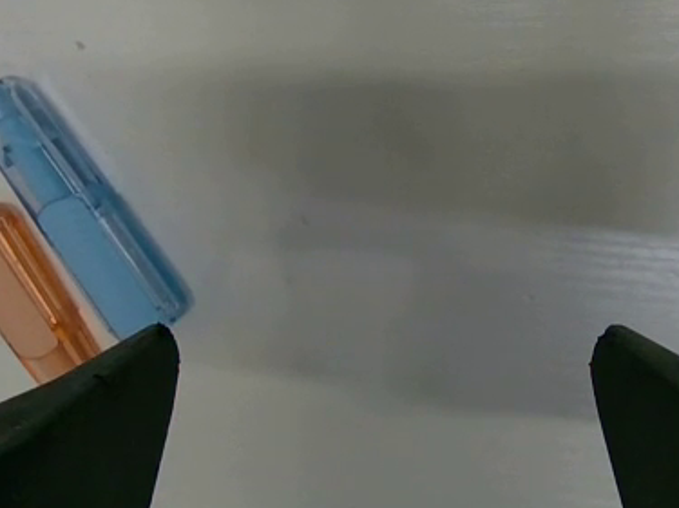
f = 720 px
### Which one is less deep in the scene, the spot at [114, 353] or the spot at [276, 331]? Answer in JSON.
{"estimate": "spot at [114, 353]"}

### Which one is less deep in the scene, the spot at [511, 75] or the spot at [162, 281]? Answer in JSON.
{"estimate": "spot at [511, 75]"}

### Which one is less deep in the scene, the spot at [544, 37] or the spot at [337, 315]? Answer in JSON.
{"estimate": "spot at [544, 37]"}

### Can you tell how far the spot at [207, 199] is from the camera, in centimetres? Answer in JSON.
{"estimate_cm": 20}

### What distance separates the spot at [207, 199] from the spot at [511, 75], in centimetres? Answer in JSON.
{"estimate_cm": 9}

